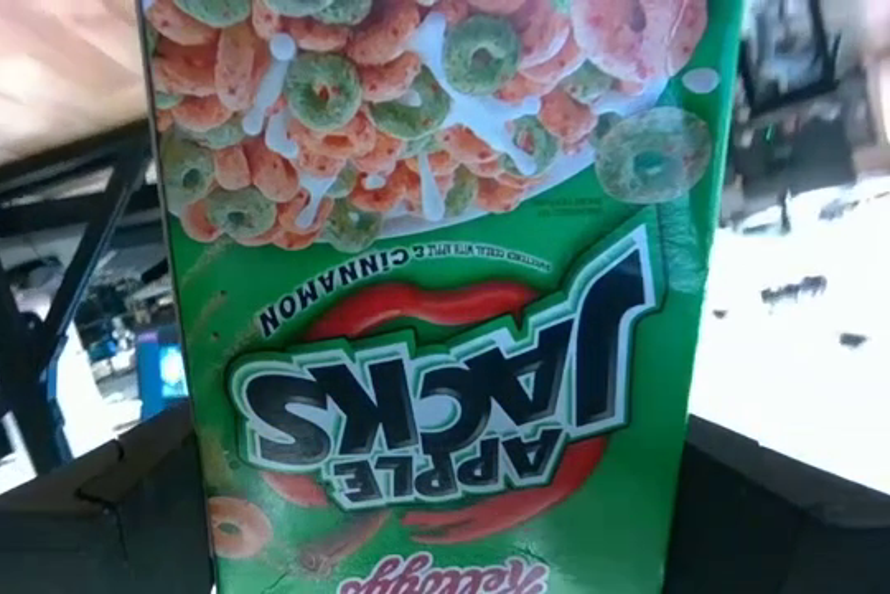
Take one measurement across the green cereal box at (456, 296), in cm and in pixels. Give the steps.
Real size ~ 6.9 cm
Endpoints: (177, 296), (701, 296)
Size in pixels = 701 - 177 = 524 px
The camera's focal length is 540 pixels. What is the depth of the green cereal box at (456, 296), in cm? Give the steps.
Distance from the camera = focal length * real size / size in pixels = 540 * 6.9 / 524 = 7.1 cm
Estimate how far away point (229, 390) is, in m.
0.074
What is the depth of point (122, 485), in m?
0.062
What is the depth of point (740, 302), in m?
3.260
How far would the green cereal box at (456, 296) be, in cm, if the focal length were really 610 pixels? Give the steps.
Distance from the camera = focal length * real size / size in pixels = 610 * 6.9 / 524 = 8.0 cm
